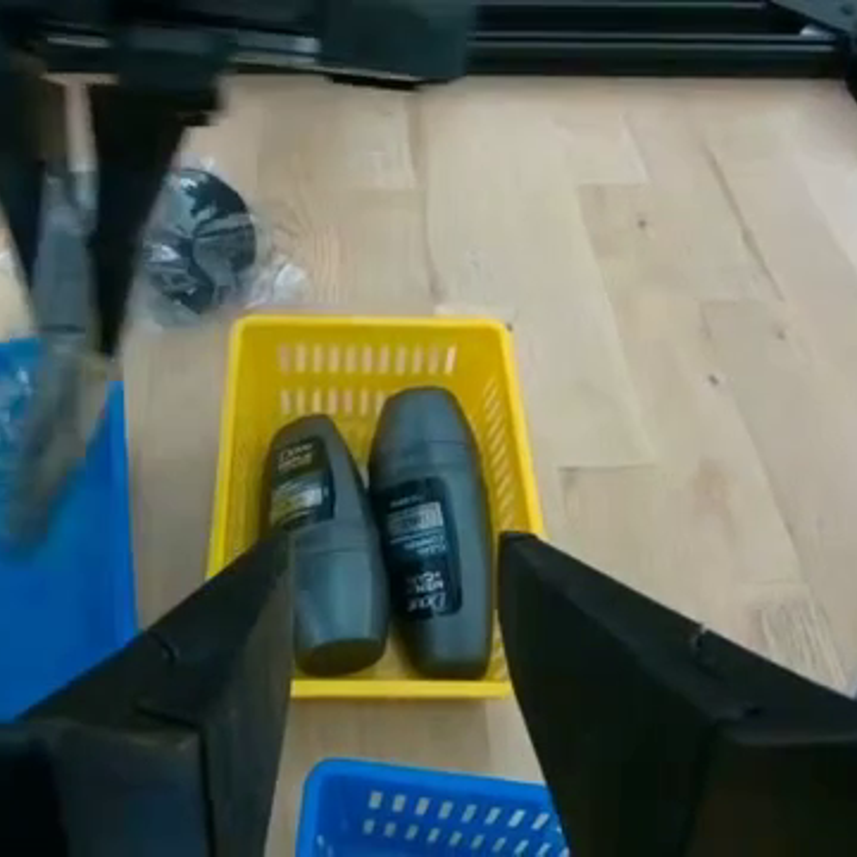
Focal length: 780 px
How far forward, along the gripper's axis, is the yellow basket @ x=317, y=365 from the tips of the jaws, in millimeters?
about 221mm

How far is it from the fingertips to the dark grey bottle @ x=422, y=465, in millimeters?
about 187mm

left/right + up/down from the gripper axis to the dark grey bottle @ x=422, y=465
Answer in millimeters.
right: 28mm and down: 58mm

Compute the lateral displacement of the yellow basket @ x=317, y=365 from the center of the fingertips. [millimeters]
left: 12mm

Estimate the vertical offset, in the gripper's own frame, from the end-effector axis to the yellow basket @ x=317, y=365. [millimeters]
down: 32mm

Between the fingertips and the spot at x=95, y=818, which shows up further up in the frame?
the fingertips

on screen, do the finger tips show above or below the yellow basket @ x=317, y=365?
below

